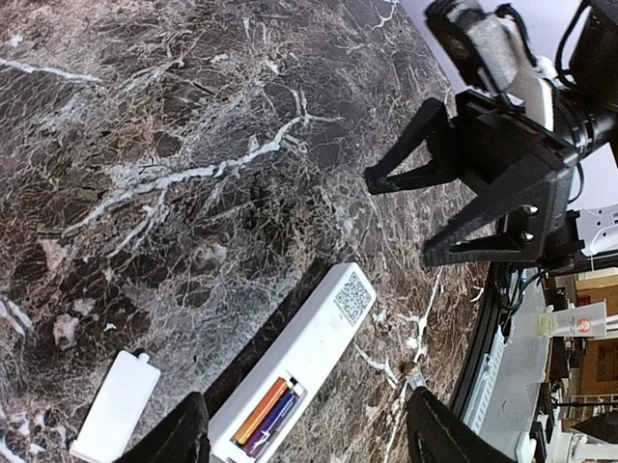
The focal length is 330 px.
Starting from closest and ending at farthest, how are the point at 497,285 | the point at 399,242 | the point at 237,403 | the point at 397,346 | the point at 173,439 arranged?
1. the point at 173,439
2. the point at 237,403
3. the point at 397,346
4. the point at 399,242
5. the point at 497,285

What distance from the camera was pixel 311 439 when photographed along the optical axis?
0.196m

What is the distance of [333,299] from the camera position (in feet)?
0.660

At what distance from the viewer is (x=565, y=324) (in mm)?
598

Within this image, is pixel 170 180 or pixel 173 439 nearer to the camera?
pixel 173 439

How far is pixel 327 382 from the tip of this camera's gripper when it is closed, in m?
0.132

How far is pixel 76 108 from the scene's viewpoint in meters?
0.139

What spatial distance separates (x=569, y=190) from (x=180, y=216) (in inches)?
8.66

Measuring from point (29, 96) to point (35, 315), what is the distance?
4.36 inches

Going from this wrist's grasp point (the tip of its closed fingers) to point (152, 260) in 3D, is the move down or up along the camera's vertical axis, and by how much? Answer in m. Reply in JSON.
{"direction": "up", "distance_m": 0.040}

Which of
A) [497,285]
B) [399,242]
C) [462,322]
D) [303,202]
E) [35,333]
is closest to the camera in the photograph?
[35,333]

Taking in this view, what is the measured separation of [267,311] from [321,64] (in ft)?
0.712

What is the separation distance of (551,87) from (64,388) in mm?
302

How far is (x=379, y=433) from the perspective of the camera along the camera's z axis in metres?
0.237

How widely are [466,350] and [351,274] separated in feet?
0.832

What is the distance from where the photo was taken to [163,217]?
0.539 ft

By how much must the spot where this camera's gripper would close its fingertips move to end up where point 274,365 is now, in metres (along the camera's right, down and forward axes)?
(-0.017, 0.017, 0.076)

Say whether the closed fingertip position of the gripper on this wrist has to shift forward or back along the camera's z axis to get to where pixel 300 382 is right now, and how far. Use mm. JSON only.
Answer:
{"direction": "forward", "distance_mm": 83}

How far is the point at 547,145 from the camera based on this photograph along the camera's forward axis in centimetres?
14.0

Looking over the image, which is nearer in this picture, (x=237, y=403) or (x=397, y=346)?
(x=237, y=403)

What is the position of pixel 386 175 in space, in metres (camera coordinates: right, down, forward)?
(0.058, -0.039, 0.217)

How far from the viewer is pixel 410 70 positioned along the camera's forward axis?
0.398 m

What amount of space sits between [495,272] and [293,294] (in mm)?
381

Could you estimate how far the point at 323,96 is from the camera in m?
0.265

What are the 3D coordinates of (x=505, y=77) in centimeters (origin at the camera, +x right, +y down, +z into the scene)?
(10.4, -7.9, 13.3)

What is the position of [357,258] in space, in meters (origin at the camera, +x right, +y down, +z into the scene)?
(0.044, 0.020, 0.254)
